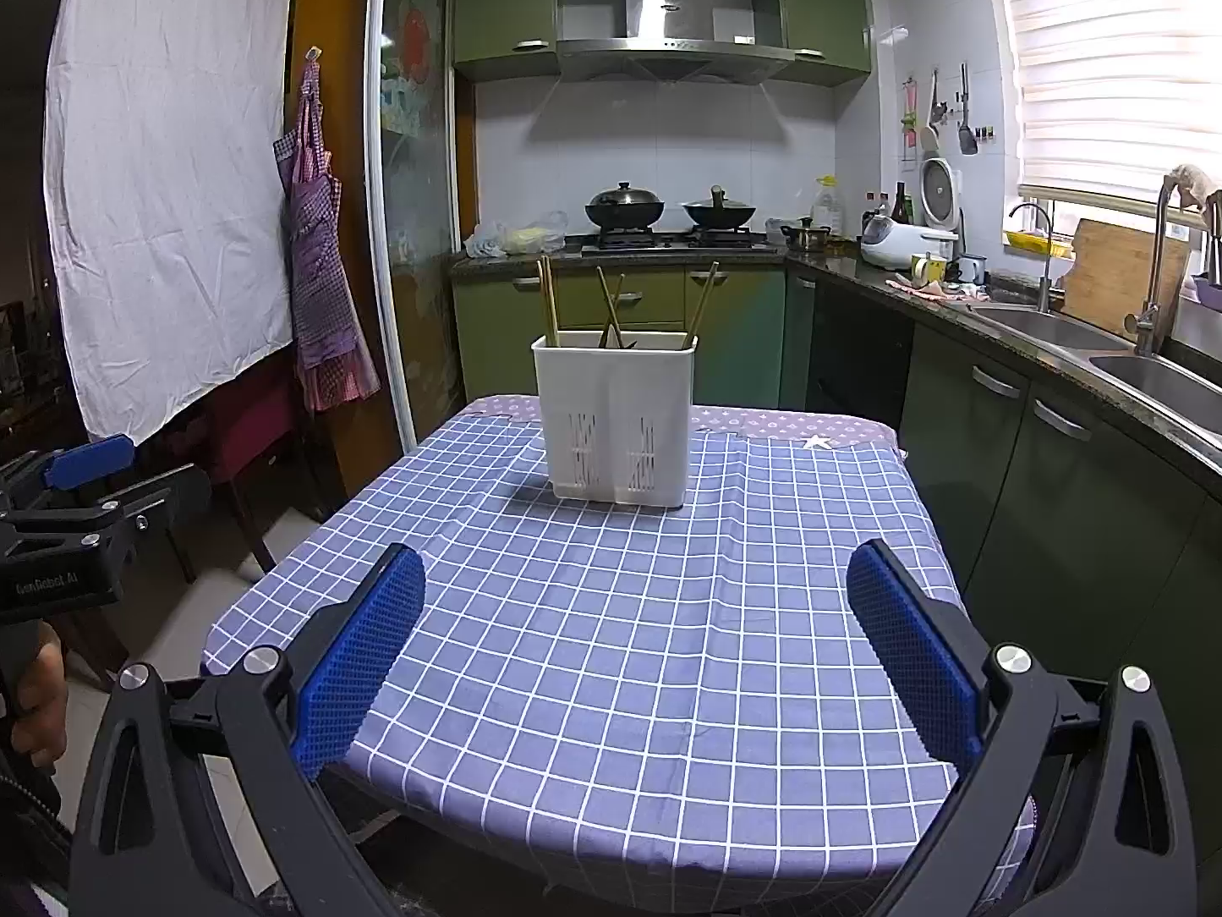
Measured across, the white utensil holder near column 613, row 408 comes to five inches.
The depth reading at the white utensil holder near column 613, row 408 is eighteen inches.
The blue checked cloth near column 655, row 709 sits eleven inches from the camera.
